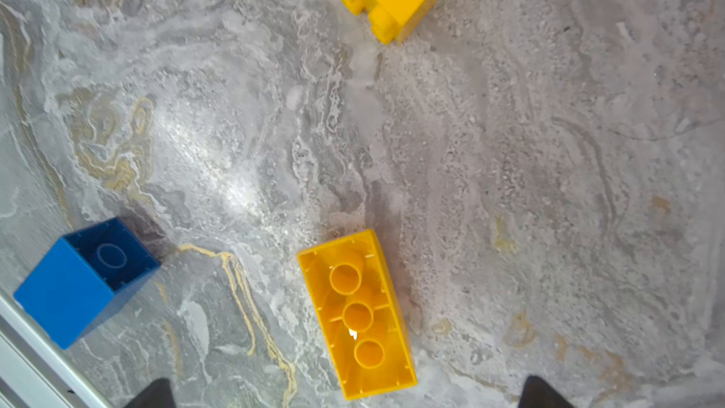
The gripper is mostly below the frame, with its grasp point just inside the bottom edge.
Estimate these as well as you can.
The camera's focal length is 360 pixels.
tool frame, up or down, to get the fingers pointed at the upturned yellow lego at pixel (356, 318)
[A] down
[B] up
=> A
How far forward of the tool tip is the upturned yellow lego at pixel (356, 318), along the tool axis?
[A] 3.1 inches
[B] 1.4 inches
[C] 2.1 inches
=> C
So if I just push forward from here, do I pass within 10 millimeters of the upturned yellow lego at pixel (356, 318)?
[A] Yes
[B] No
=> B
